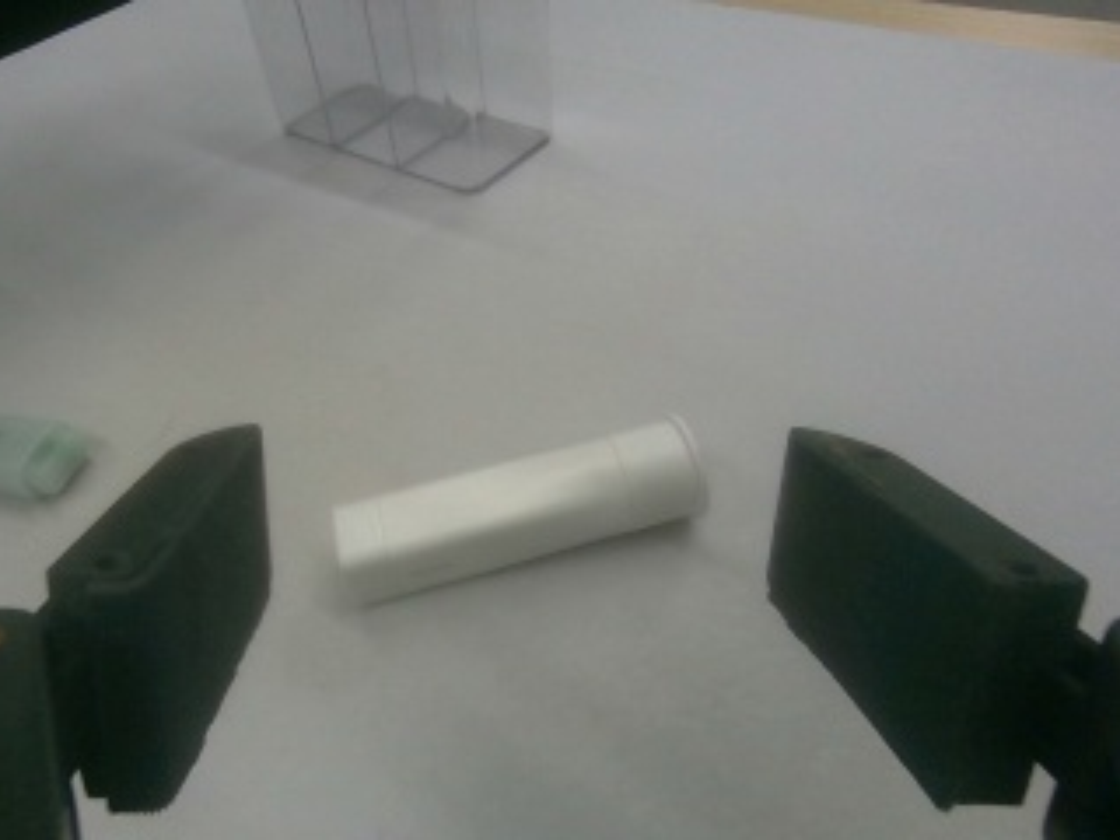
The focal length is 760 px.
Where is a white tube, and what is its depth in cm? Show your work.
Position in the image: (516, 509)
Edge pixels: (339, 560), (700, 462)
Size in pixels = √((700 − 339)² + (560 − 462)²) = 374 px
Physical size ≈ 8.8 cm
Distance = focal length × physical size ÷ size in pixels = 760 × 8.8 ÷ 374 = 17.9 cm
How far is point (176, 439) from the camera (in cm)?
23.9
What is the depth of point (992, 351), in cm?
22.2
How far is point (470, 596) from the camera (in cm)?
18.9
